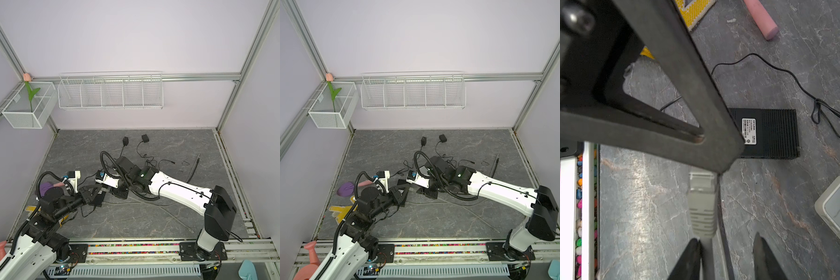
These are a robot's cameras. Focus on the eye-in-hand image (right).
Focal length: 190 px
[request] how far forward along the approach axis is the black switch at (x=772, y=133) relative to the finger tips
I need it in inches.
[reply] 7.2in
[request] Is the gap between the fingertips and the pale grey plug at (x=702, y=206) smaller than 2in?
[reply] Yes
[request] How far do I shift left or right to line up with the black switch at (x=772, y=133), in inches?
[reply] Right 2.7in
